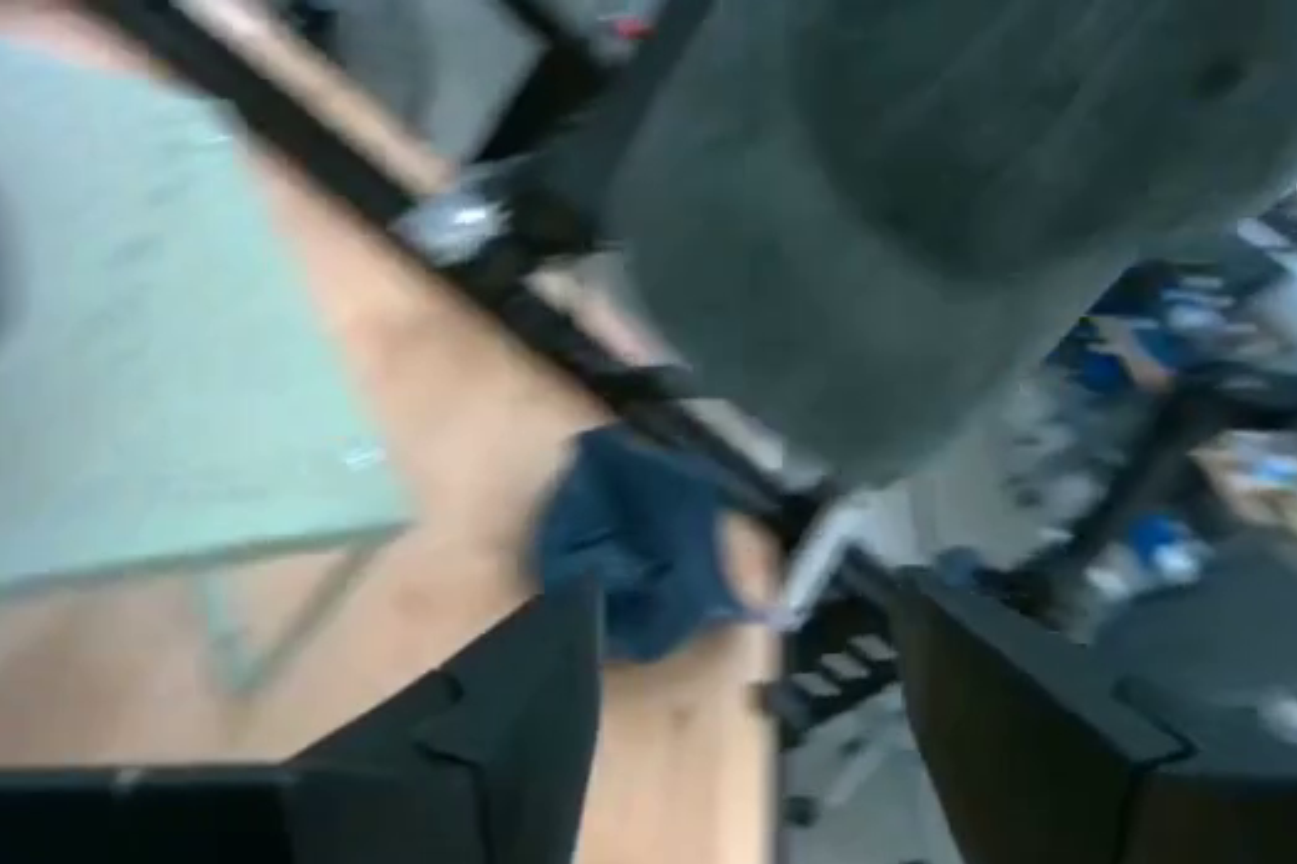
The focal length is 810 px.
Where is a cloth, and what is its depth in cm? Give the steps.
Pixel: (627, 523)
Edge pixels: (597, 429), (659, 656)
Apparent size = sqrt((659 - 597)**2 + (656 - 429)**2) = 235 px
Actual size ~ 17.3 cm
Distance = focal length * actual size / apparent size = 810 * 17.3 / 235 = 59.6 cm
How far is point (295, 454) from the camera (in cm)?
27.8
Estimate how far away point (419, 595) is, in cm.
47.2
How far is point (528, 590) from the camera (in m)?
0.535
